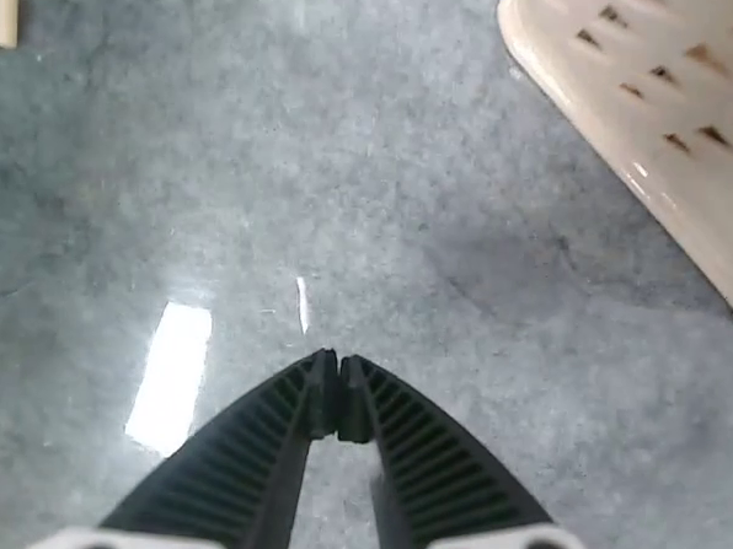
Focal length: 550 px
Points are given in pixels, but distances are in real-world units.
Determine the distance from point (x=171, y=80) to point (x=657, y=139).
Approx. 13.5 cm.
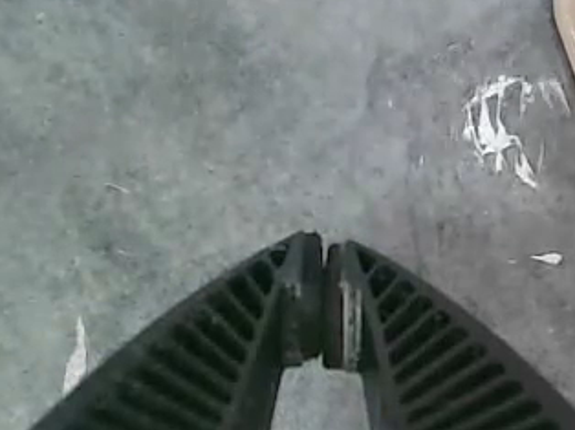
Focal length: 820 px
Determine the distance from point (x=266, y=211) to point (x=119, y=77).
Approx. 4.0 cm.
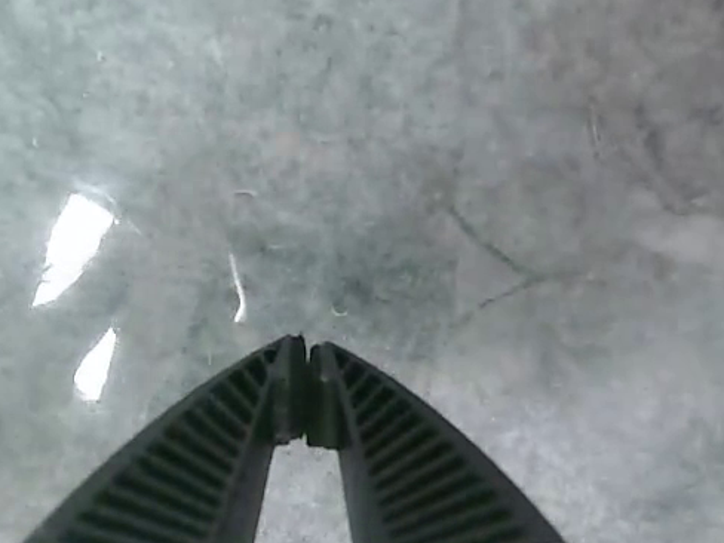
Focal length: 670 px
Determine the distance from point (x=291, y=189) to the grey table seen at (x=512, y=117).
Approx. 4.6 cm.
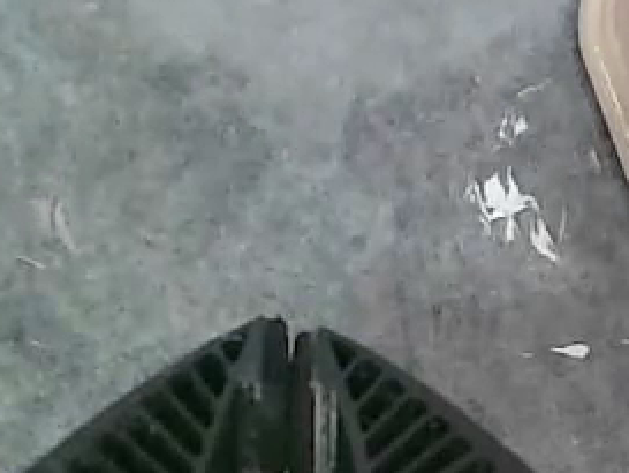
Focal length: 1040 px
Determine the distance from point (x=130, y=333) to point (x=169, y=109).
Approx. 3.8 cm.
